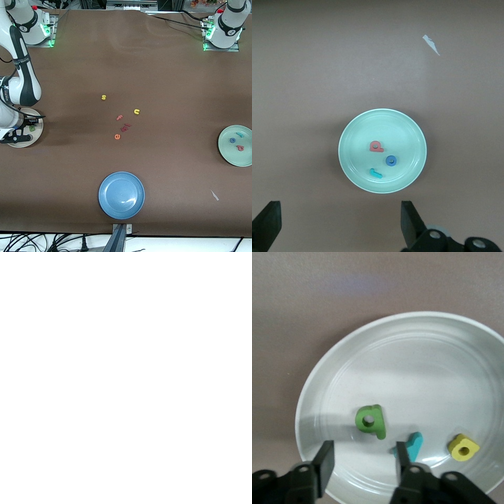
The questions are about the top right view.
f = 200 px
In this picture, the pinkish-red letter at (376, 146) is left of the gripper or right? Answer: right
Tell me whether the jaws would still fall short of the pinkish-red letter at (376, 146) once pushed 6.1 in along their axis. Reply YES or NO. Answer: YES
